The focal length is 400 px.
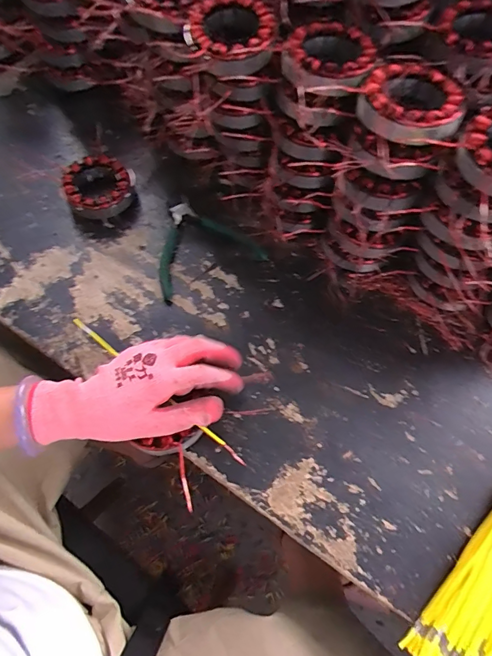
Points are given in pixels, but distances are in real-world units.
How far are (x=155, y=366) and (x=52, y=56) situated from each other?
1.836 feet

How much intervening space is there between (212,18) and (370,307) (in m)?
0.336

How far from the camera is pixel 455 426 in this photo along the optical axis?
1.332 ft

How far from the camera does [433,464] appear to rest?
0.390m

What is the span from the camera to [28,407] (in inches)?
13.20

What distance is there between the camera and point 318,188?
44.9 cm

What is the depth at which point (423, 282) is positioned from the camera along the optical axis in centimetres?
44.8

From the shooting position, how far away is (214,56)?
0.383 metres

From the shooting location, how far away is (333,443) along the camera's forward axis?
0.398 m

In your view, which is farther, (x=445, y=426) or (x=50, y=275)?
(x=50, y=275)

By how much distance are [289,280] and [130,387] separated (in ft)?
0.767

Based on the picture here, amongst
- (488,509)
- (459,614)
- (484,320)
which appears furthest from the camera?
(484,320)

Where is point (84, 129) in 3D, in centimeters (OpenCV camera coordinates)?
(-23.8, -29.3, 58.9)

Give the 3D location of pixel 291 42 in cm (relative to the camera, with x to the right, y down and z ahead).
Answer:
(4.2, -26.5, 37.1)

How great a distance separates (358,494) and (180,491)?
0.621m

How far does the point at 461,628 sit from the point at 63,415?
0.365 metres

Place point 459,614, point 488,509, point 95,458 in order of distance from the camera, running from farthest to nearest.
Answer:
point 95,458 > point 488,509 > point 459,614

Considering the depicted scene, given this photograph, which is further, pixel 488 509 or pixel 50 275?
pixel 50 275

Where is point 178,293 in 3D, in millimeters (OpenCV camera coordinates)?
(-79, -41, 470)

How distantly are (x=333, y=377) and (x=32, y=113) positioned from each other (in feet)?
1.947

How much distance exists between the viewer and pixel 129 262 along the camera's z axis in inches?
19.33

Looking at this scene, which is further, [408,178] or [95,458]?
[95,458]

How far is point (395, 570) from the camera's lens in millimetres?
349
